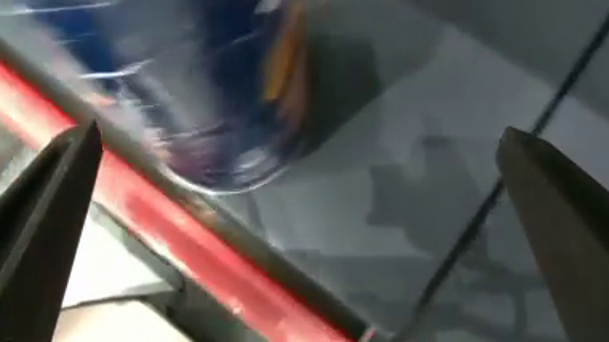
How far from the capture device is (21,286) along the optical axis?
0.08 m

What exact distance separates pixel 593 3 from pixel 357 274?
17.4cm

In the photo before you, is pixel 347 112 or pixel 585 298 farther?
pixel 347 112

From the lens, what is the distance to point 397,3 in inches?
9.96

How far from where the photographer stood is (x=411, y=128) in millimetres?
234

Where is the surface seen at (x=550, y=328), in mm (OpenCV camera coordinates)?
(95, 61, 210)

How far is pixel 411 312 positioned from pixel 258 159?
0.09 meters

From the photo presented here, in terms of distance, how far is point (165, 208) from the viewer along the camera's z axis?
0.717 feet

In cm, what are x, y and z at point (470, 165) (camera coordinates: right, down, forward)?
(7.1, -0.3, 23.0)

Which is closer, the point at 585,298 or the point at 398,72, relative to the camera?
the point at 585,298

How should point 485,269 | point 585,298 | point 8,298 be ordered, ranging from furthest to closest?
1. point 485,269
2. point 585,298
3. point 8,298

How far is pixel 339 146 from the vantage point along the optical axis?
0.755 ft

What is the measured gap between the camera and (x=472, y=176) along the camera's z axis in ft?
0.75

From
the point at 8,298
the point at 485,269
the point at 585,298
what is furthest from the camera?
the point at 485,269

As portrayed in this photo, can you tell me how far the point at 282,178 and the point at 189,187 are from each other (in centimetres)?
3.9

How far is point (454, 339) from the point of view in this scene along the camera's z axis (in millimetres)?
207

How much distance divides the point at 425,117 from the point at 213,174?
0.10m

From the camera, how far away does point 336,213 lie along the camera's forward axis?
22.1 centimetres

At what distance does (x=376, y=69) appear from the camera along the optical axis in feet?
0.79

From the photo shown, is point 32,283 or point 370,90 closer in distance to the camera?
point 32,283

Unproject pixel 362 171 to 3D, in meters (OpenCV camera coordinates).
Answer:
(0.024, 0.000, 0.227)

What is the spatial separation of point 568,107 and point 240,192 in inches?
5.92

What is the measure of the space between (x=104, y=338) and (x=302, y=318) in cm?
81.1
